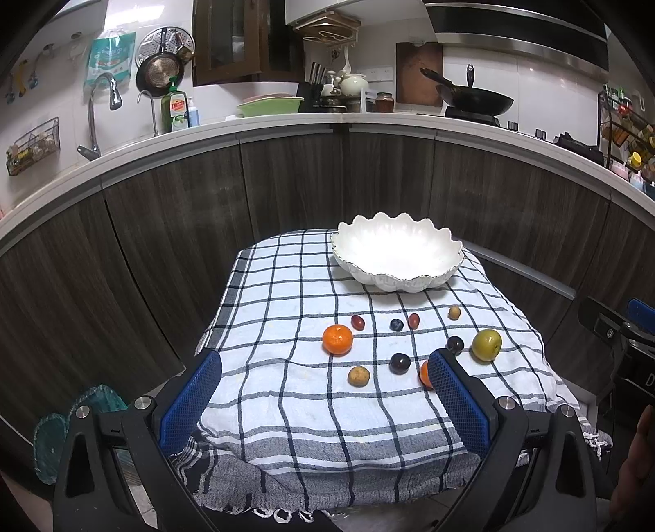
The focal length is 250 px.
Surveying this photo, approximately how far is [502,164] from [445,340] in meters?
0.551

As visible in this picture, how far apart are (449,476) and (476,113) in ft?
3.436

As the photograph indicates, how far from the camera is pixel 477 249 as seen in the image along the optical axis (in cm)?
70.8

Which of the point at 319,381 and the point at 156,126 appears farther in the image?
the point at 156,126

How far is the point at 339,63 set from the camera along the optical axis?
108.4cm

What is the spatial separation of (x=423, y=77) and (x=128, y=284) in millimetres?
1513

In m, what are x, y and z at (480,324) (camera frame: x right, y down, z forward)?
(0.272, 0.081, 0.372)

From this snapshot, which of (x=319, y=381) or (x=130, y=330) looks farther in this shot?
(x=130, y=330)

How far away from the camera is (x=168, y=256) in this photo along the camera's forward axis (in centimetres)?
58.8

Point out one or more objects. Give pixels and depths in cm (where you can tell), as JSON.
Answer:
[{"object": "checked cloth", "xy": [287, 377], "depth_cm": 31.9}, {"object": "small brown fruit", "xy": [358, 375], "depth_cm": 30.0}, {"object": "white scalloped bowl", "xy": [396, 262], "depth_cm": 54.6}, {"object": "blueberry", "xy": [396, 324], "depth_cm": 38.1}, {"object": "green apple", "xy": [486, 345], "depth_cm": 29.6}, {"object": "sink tap", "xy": [116, 100]}]

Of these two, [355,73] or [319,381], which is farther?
[355,73]

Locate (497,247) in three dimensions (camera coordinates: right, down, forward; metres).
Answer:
(0.546, -0.097, 0.654)

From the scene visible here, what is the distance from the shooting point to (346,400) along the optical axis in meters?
0.286

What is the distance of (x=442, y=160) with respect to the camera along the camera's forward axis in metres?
0.658

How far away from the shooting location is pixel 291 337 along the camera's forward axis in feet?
1.259

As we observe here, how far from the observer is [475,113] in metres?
0.642

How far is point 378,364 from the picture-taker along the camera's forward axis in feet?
1.093

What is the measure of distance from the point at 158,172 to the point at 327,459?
66.5cm
